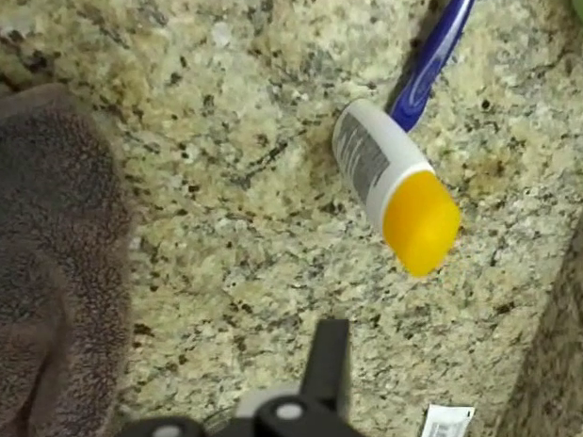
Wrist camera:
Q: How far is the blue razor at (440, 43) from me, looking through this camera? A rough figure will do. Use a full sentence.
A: The distance between the lens and the blue razor at (440, 43) is 33cm.
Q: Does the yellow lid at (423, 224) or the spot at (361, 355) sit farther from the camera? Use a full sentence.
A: Given the yellow lid at (423, 224) and the spot at (361, 355), the farther one from the lens is the spot at (361, 355).
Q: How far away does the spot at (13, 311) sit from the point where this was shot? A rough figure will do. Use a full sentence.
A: The distance from the camera to the spot at (13, 311) is 35cm.
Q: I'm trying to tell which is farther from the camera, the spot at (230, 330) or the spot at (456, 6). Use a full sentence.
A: Looking at the spot at (230, 330) and the spot at (456, 6), the one further back is the spot at (230, 330).
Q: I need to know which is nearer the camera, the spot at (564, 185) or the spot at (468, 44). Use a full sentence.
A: Of the spot at (564, 185) and the spot at (468, 44), the one in front from the camera's view is the spot at (468, 44).
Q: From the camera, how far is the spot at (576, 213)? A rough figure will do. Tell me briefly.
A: The camera is separated from the spot at (576, 213) by 43cm.
